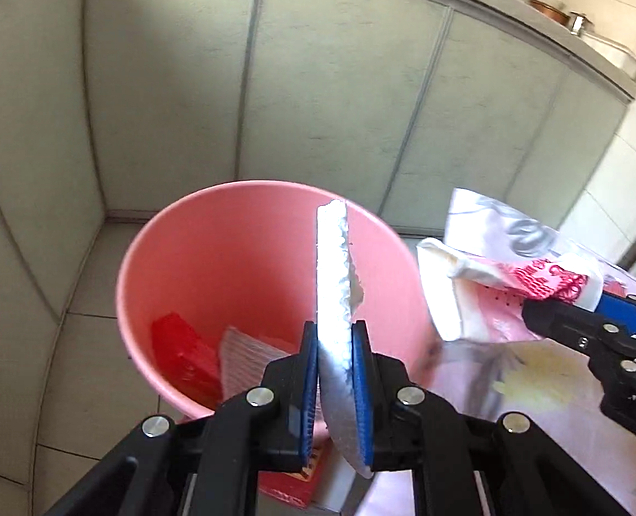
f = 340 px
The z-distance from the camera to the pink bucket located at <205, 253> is 12.1 inches.
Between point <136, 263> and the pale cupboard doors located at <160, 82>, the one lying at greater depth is the pale cupboard doors located at <160, 82>.
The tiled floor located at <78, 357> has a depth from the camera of 23.1 inches.
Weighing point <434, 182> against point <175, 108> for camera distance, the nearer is point <175, 108>.
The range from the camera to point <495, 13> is 21.1 inches.
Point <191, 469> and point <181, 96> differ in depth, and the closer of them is point <191, 469>.
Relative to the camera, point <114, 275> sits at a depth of 29.4 inches.
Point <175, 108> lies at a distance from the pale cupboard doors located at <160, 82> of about 2.8 inches.
